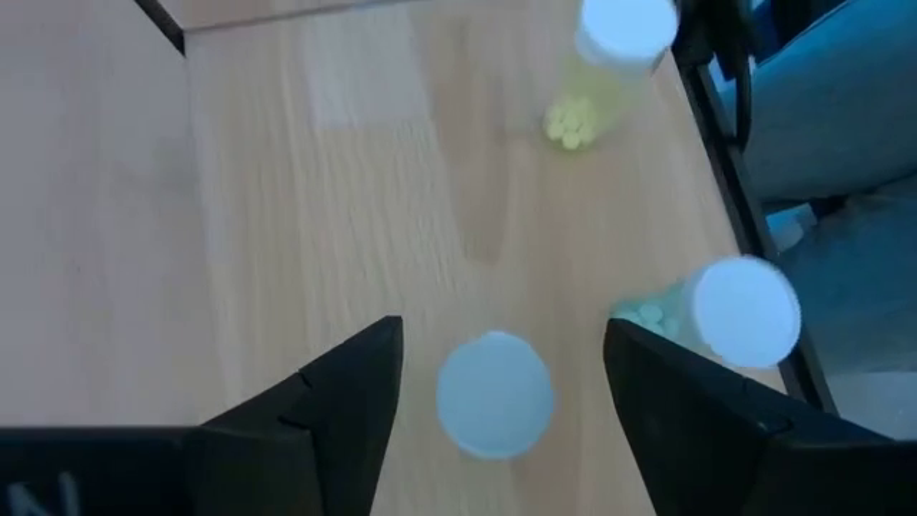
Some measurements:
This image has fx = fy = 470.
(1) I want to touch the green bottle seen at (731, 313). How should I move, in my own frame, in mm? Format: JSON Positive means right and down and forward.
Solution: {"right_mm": 53, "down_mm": -7, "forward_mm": 1}
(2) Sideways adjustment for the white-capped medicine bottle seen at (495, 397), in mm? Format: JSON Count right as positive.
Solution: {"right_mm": -3}
